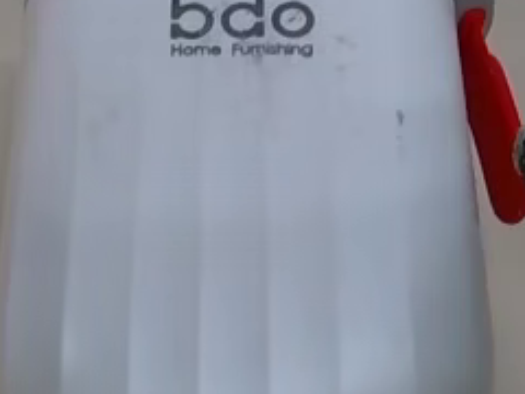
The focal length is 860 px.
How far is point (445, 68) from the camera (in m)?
0.113
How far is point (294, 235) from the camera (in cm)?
10.0
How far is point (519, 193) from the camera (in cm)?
12.2
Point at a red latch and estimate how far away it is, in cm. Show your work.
Location: (493, 114)
Opposite edges: (468, 13), (519, 219)
Size in pixels = sqrt((519 - 468)^2 + (219 - 13)^2) = 212 px
True size: about 3.1 cm
Depth = focal length * true size / size in pixels = 860 * 3.1 / 212 = 12.6 cm
